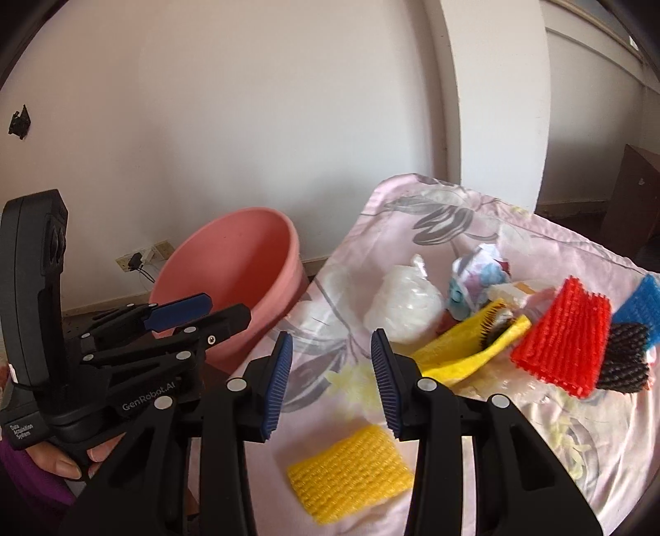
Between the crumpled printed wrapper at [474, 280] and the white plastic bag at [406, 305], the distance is 74mm.
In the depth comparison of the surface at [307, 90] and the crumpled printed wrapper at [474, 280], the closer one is the crumpled printed wrapper at [474, 280].
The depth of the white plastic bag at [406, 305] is 172mm.
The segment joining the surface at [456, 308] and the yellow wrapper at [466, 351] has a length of 53mm.
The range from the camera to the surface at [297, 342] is 220mm.
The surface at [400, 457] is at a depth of 132mm.
